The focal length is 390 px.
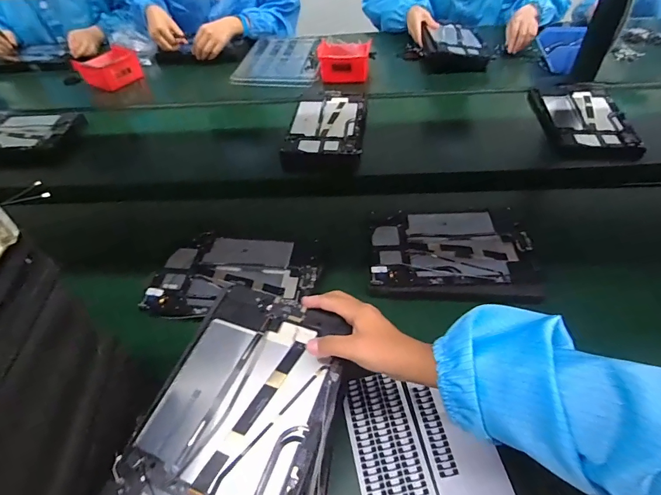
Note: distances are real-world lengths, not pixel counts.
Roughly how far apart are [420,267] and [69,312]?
430 mm

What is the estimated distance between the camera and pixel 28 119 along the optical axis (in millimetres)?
939

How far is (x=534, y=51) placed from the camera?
103.5 cm

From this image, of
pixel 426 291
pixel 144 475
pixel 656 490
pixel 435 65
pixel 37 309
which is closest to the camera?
pixel 656 490

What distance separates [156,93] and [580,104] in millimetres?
1162

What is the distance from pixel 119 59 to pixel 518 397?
1.195m

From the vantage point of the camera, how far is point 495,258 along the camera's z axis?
0.587 meters

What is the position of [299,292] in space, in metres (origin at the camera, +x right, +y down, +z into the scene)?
(-0.044, 0.064, 0.562)

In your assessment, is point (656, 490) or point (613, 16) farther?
point (613, 16)

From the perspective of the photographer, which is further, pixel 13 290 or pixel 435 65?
pixel 435 65

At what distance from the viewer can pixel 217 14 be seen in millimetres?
1236

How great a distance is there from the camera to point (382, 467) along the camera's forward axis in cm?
42.2

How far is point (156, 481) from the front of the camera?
31.8 cm

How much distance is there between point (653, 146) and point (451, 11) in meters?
1.322

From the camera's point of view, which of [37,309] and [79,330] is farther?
[79,330]

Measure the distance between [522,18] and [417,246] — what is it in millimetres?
792

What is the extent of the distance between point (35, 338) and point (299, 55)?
1029 mm

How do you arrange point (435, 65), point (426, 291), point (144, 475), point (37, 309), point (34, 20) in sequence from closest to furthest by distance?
point (37, 309) < point (144, 475) < point (426, 291) < point (435, 65) < point (34, 20)

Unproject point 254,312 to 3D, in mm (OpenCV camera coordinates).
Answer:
(-80, 68, 413)

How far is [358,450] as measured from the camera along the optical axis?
43.3 centimetres

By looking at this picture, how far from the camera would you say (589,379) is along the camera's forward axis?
0.268 meters

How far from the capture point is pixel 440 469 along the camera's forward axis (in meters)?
0.417

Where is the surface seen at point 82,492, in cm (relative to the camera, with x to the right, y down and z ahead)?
(-22.2, 21.9, 35.3)
